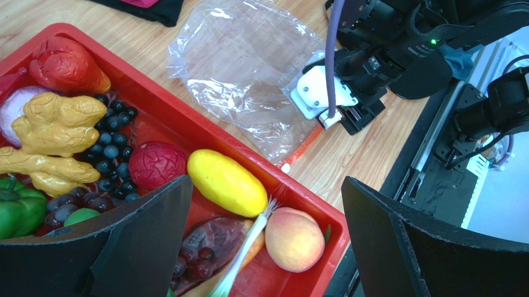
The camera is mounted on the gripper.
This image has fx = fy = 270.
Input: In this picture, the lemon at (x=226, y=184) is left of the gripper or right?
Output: left
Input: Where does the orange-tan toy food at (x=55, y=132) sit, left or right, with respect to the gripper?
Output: left
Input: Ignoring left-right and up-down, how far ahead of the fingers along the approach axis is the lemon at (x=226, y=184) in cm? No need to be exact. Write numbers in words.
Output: nine centimetres
